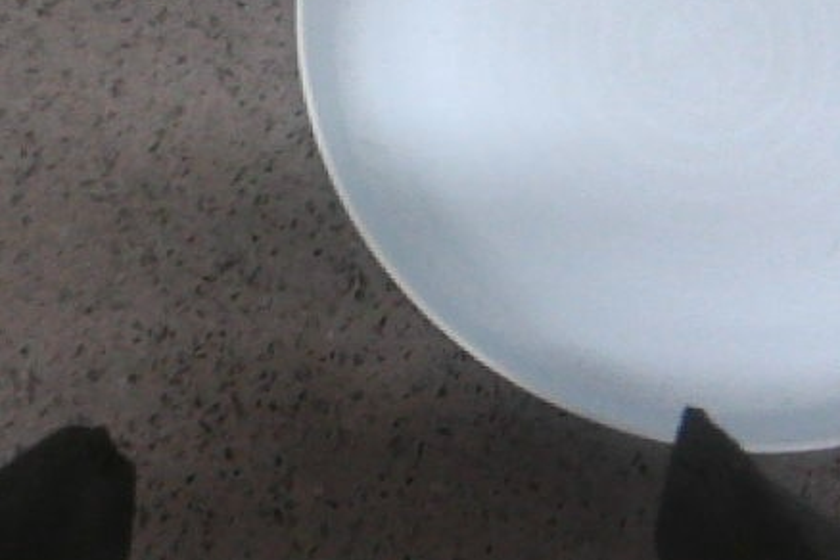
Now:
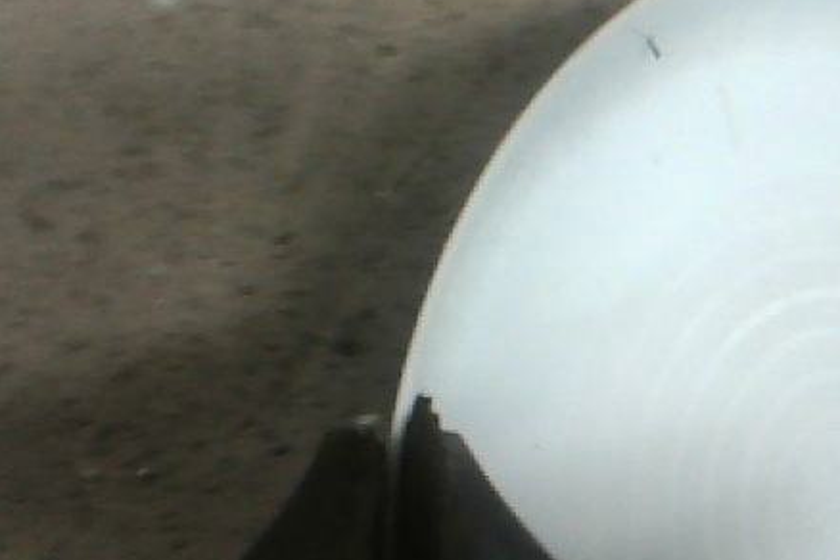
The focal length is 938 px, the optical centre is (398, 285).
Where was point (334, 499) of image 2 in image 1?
on the gripper
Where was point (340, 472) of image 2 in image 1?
on the gripper
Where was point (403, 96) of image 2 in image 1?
out of view
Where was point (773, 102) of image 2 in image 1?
out of view
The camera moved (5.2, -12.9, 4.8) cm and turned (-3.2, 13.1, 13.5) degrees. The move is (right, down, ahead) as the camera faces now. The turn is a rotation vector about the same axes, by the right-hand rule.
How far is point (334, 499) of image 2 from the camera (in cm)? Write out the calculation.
In image 1: it moves with the camera, so can't triangulate
Depth by eye ≈ 10.0 cm
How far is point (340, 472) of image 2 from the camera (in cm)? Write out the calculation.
In image 1: it moves with the camera, so can't triangulate
Depth by eye ≈ 10.7 cm
